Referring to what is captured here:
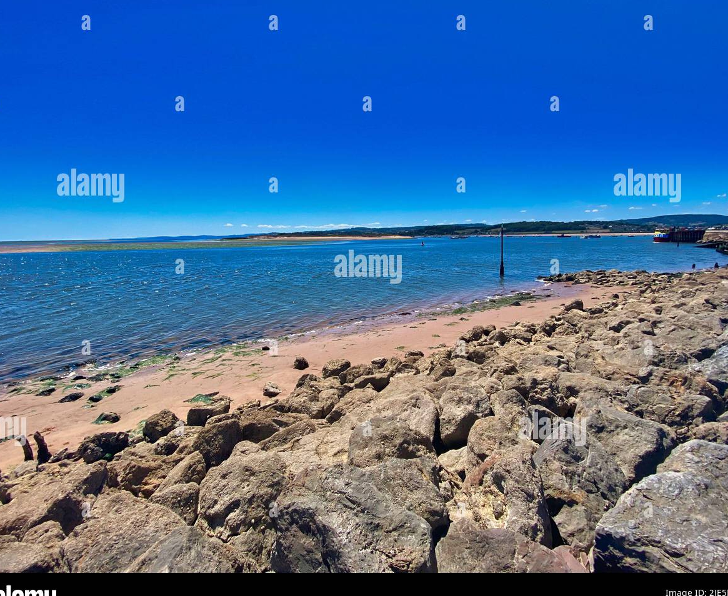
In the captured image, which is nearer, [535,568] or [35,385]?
[535,568]

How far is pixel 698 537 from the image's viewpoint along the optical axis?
10.6ft

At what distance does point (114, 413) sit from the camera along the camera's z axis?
10.3 meters

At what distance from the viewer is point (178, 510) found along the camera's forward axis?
458 centimetres

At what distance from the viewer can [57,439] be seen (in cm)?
899

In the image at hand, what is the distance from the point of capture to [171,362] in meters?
15.1

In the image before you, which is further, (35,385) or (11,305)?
(11,305)

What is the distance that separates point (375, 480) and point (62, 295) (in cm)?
3930

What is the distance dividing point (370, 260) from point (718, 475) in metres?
69.6

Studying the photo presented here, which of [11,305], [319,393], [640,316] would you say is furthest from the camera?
[11,305]

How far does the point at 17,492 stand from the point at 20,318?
23660 mm

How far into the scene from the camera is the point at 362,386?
367 inches

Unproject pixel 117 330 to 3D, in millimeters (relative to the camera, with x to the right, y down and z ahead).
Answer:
(-13630, 1800, 20150)

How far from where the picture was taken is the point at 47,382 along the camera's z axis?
13.5 m

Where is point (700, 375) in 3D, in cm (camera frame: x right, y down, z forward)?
(633, 146, 673)

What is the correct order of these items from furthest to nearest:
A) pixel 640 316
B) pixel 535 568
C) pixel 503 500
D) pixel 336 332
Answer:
pixel 336 332 > pixel 640 316 > pixel 503 500 > pixel 535 568

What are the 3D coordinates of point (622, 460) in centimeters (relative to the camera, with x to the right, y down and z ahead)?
(344, 216, 476)

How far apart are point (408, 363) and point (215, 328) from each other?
1368 centimetres

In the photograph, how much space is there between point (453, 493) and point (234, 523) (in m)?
2.65

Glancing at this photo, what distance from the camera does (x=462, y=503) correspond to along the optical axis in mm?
4331

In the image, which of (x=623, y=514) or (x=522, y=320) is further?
(x=522, y=320)

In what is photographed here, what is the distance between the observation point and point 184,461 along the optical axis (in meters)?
5.63

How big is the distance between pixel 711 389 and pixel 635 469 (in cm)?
301
